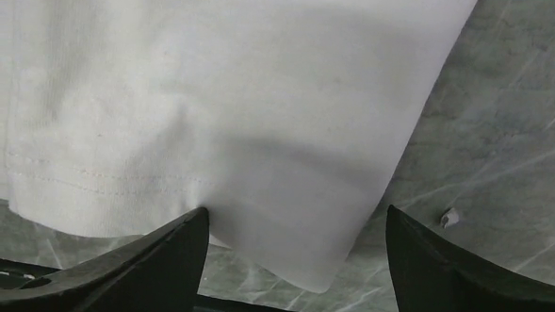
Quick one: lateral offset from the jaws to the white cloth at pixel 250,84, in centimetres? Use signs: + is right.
-1.5
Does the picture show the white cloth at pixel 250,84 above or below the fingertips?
above
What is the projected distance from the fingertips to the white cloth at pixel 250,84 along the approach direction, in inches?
0.8
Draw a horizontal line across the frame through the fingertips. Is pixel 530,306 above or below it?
below
